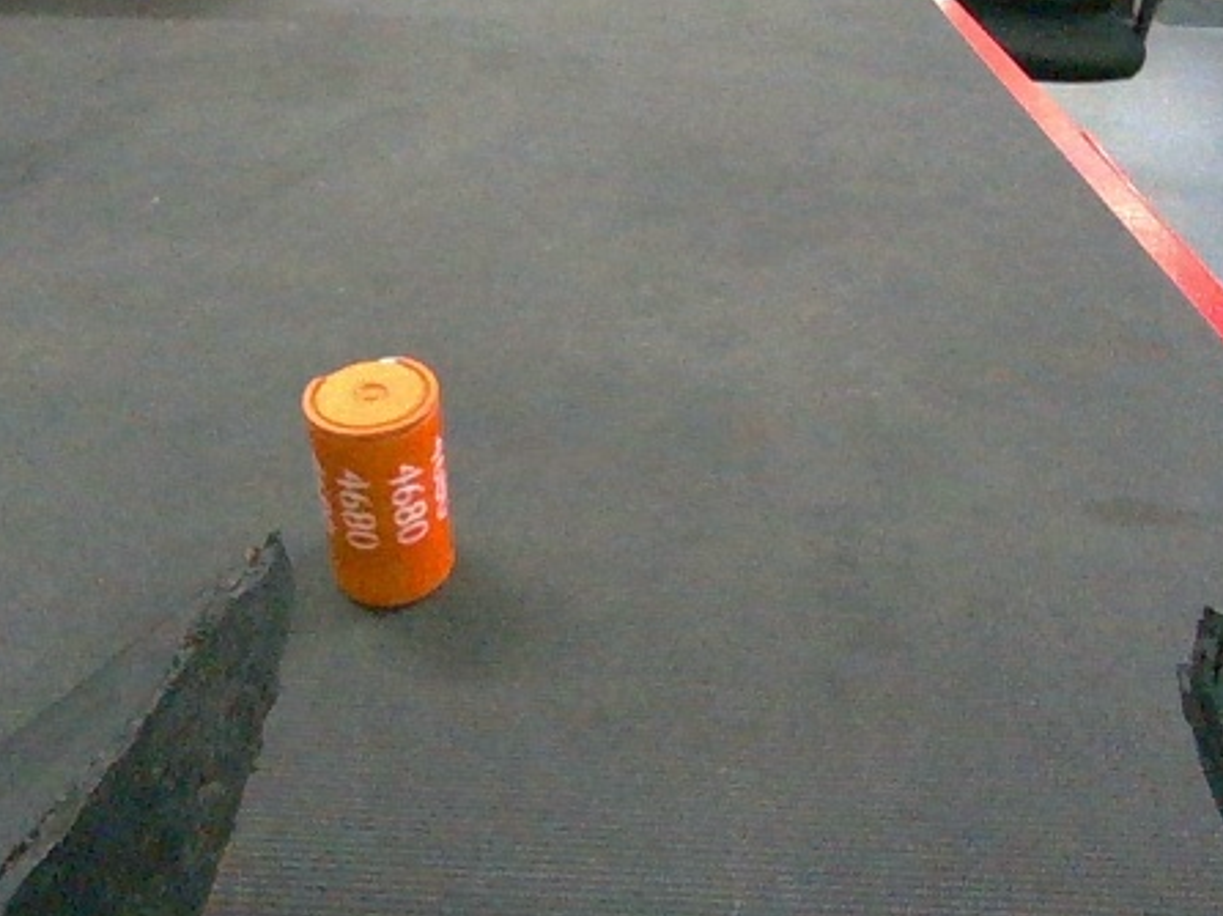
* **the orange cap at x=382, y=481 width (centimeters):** 4.2
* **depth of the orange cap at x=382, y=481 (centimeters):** 36.5
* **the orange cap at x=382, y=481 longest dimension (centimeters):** 8.9
